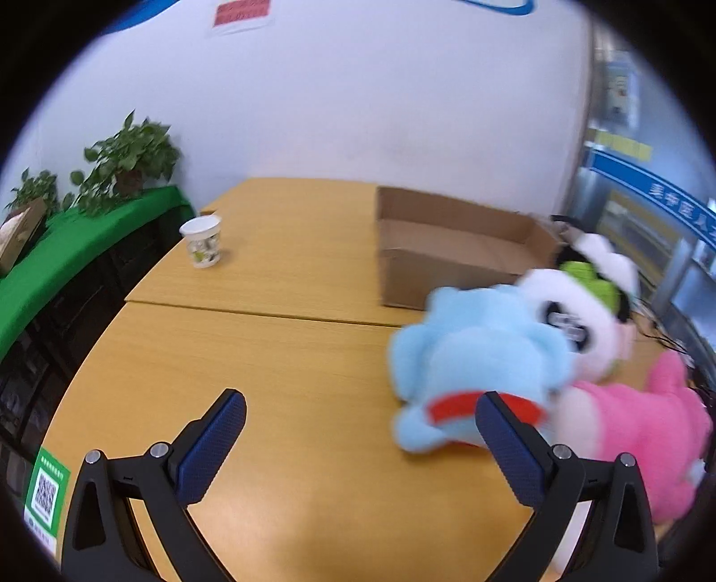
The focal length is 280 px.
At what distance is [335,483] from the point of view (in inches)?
7.96

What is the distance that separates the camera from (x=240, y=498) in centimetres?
17.8

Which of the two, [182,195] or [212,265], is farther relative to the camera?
[182,195]

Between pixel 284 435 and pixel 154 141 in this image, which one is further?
pixel 154 141

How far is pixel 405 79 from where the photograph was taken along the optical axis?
712mm

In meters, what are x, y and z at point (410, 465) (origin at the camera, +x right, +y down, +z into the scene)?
(0.046, 0.140, 0.220)

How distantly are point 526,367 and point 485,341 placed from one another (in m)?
0.041

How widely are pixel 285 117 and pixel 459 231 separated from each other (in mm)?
813

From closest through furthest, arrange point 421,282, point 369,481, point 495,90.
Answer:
point 369,481, point 421,282, point 495,90

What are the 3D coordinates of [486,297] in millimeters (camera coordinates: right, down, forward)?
(124, -13, 251)

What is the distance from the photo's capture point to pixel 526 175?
82.2 cm

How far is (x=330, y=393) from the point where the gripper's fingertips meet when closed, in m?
0.157

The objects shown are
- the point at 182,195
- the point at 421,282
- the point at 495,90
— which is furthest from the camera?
the point at 182,195

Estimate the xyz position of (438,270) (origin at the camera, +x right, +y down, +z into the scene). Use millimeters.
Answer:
(100, -51, 338)

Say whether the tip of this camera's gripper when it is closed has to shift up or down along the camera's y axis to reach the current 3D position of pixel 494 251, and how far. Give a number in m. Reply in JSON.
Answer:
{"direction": "up", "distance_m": 0.172}

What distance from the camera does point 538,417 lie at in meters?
0.165

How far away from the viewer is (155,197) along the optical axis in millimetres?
839

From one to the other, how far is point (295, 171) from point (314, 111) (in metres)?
0.268

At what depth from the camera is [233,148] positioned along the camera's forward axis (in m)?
0.974

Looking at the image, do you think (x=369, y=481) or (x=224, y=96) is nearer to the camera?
(x=369, y=481)

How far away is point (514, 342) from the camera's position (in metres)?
0.202

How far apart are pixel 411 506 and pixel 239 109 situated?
52.20 inches

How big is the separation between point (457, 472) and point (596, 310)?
9.11 inches

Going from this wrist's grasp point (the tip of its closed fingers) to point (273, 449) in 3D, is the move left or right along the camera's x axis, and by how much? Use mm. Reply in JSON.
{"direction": "left", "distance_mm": 77}

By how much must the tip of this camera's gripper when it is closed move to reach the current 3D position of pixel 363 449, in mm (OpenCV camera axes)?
(4, 91, 101)

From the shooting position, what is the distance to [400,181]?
38.17 inches

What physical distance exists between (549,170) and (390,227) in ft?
2.531
